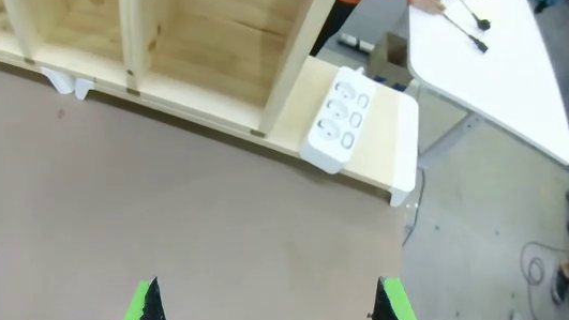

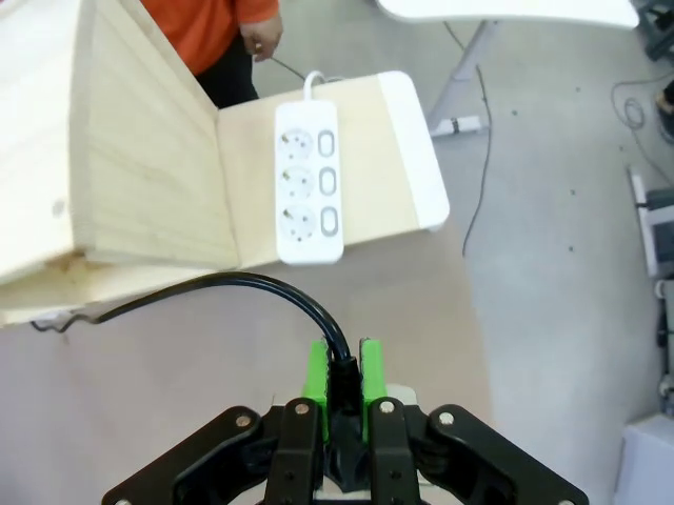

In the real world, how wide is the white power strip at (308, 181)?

6.8 cm

